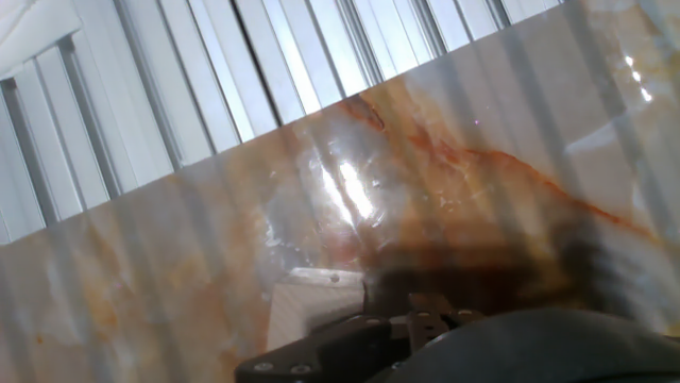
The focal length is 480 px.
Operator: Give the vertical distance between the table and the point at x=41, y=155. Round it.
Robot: Its height is 0 centimetres.
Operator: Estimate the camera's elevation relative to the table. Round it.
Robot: It's 31 centimetres up.
